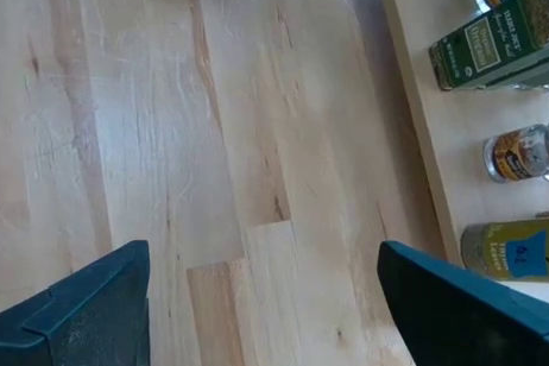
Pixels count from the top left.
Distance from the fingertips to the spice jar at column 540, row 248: 23.3 centimetres.
